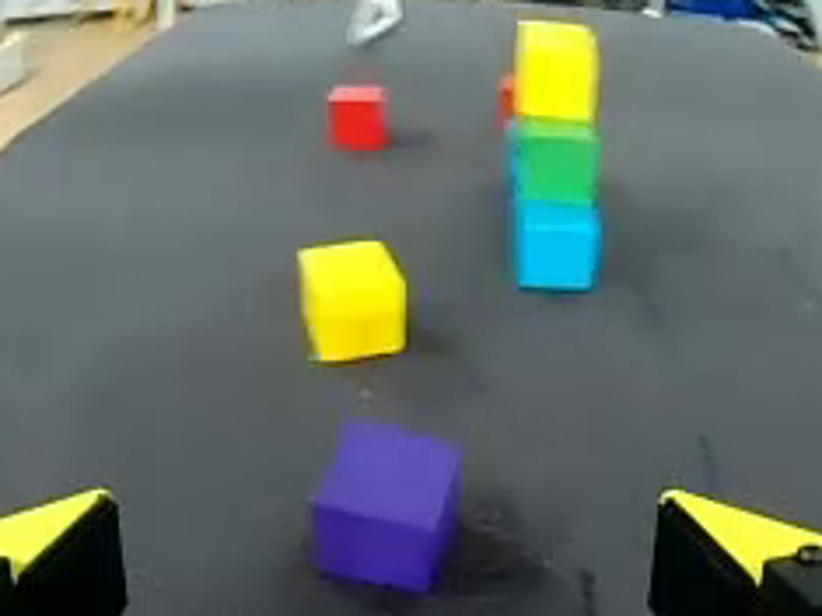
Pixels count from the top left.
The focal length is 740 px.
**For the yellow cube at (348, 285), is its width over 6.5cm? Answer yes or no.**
no

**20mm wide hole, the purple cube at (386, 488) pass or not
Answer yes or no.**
no

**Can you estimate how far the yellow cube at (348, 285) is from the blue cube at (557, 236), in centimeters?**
9

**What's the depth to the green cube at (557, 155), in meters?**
0.30

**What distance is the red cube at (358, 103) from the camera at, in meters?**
0.43

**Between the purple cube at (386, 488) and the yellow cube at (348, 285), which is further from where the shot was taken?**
yellow cube

